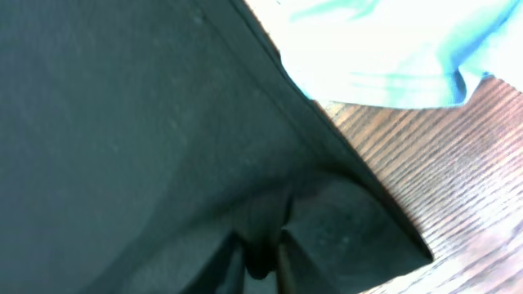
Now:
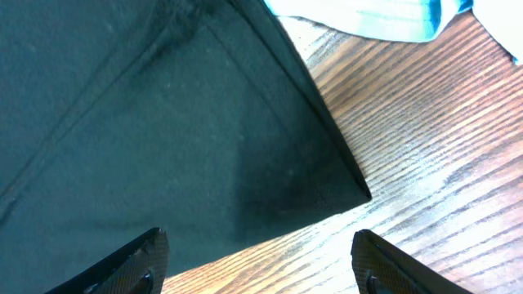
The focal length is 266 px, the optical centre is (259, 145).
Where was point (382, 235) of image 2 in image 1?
[454, 292]
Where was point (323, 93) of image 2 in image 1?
[366, 160]
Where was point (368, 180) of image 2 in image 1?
[426, 235]
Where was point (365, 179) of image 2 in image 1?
[423, 235]
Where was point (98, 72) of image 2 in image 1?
[162, 162]
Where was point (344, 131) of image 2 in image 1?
[392, 191]
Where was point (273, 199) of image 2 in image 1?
[332, 262]
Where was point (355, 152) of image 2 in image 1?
[407, 209]
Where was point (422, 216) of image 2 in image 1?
[496, 269]
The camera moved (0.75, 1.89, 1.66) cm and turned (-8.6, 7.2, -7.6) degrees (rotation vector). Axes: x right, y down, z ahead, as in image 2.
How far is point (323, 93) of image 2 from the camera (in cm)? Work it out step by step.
Same point in image 1: (366, 160)
Lens distortion: small
Without the rotation = (366, 160) rotated by (8.6, -7.2, 7.6) degrees = (329, 132)
Parallax in y = 132 - 93 = 39 px
Pixels from centre = 132 - 145 = -13 px
Depth = (focal length * move down - pixels from centre * move ahead) / parallax = (266 * 1.89 - (-13) * 1.66) / 39 = (502.74 - (-21.58)) / 39 = 524.32 / 39 = 13.4 cm
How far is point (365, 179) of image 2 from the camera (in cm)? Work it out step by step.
Same point in image 1: (423, 235)
Lens distortion: small
Without the rotation = (423, 235) rotated by (8.6, -7.2, 7.6) degrees = (365, 205)
Parallax in y = 205 - 179 = 26 px
Pixels from centre = 205 - 145 = 60 px
Depth = (focal length * move down - pixels from centre * move ahead) / parallax = (266 * 1.89 - 60 * 1.66) / 26 = (502.74 - 99.6) / 26 = 403.14 / 26 = 15.5 cm
